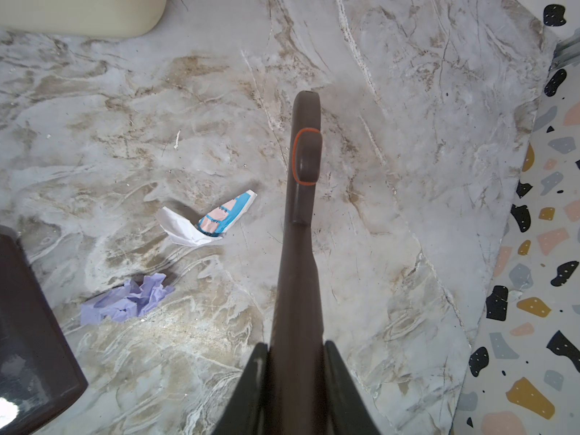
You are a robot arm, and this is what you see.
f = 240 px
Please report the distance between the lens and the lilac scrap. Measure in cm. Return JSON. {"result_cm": 25.3}
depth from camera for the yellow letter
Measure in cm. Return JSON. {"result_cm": null}
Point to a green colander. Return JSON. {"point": null}
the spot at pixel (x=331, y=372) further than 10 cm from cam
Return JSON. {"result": false}
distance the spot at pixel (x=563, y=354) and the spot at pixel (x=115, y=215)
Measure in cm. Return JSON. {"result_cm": 59.4}
